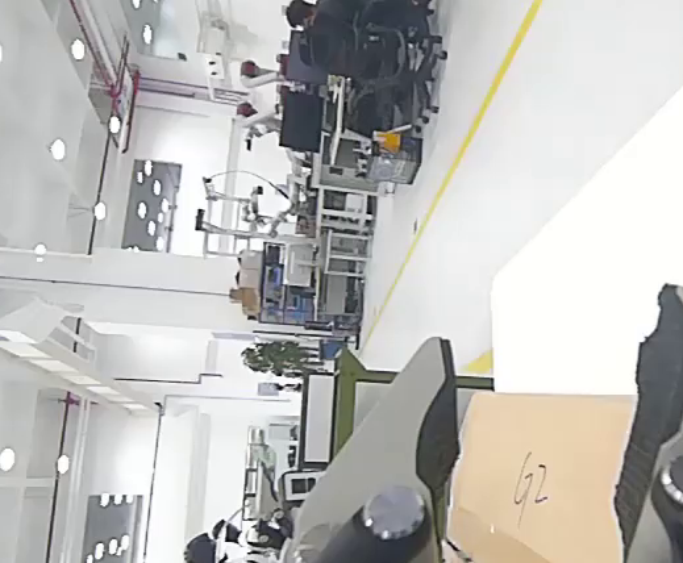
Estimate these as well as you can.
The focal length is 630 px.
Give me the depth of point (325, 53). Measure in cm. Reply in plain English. From the viewpoint of this photo, point (325, 53) is 505.4 centimetres away.
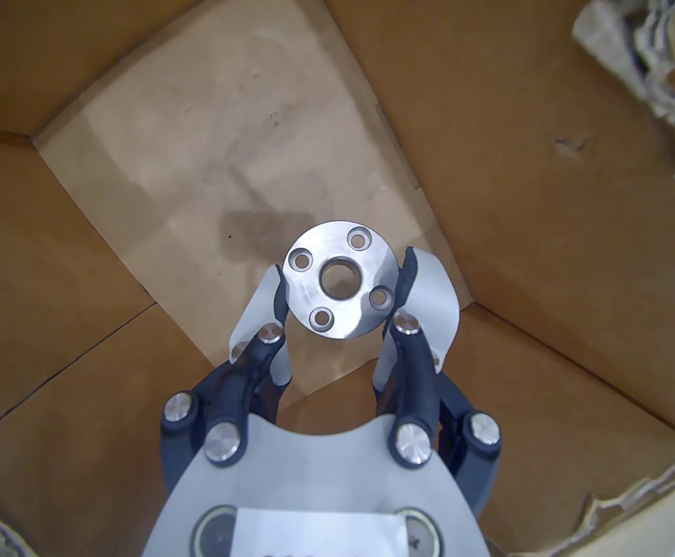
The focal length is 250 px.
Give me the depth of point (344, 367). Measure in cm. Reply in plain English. From the viewpoint of this photo, point (344, 367) is 22.4 centimetres away.
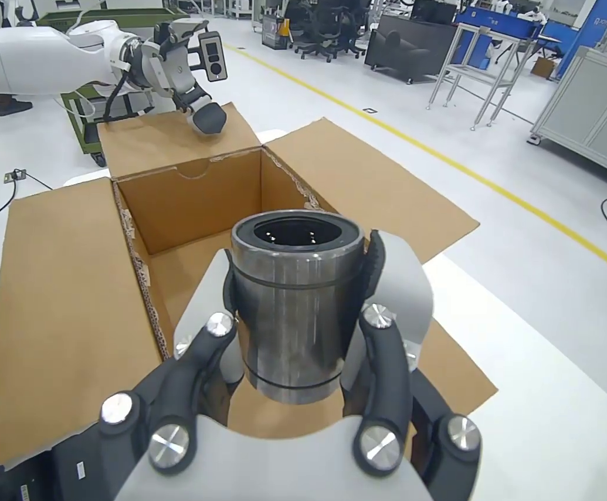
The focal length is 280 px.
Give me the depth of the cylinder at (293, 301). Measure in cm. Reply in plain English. From the viewpoint of this photo, the cylinder at (293, 301) is 9.1 centimetres away.
